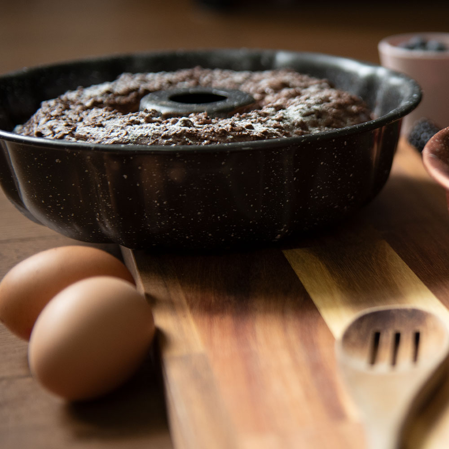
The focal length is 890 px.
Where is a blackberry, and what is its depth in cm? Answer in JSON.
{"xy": [422, 133], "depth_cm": 56.3}
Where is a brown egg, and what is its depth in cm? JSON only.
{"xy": [90, 338], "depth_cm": 37.2}
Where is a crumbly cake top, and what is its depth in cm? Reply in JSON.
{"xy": [149, 126], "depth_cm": 44.0}
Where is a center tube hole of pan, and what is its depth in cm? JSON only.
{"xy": [196, 98], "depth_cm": 50.1}
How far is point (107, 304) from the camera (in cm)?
38.0
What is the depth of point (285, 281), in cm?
43.7
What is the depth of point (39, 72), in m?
0.56
